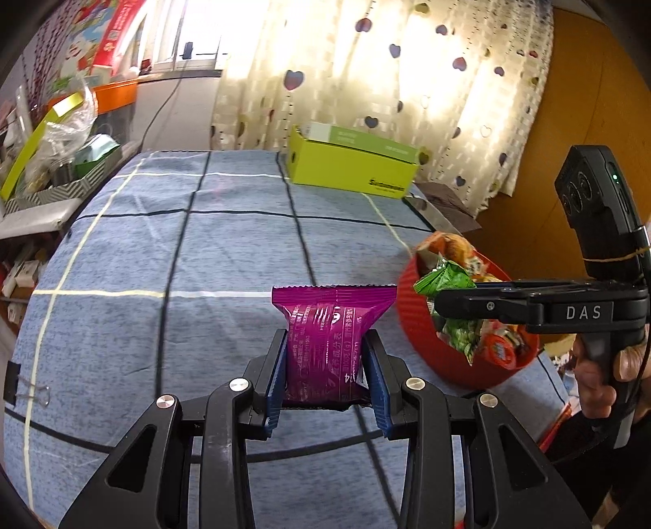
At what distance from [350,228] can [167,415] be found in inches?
14.35

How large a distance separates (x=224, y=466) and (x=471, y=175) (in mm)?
1151

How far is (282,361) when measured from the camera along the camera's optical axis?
3.61 inches

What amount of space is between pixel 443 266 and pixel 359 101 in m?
0.717

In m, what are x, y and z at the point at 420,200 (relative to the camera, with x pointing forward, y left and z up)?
(0.568, -0.238, 0.181)

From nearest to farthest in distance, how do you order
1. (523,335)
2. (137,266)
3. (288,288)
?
(288,288) < (137,266) < (523,335)

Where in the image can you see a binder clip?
[37, 393]

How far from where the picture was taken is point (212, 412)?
2.38 inches

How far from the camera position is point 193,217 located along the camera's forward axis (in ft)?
1.030

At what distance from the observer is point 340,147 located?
434mm

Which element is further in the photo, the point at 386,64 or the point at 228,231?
the point at 386,64

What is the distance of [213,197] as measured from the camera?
0.359 m

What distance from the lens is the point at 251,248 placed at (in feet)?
0.986

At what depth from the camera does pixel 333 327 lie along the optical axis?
102 millimetres

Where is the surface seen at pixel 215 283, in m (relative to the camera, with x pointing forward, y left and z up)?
(0.245, 0.114, -0.011)

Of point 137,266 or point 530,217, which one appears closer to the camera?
point 137,266

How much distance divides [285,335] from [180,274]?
0.644 ft

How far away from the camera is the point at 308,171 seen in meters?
0.457
